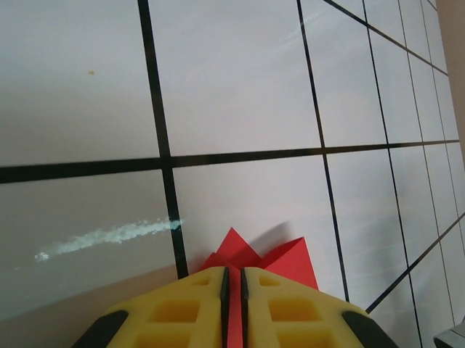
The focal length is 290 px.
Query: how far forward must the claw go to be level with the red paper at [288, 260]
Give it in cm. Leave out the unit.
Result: 2.2
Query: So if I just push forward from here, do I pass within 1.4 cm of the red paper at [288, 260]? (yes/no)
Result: No.
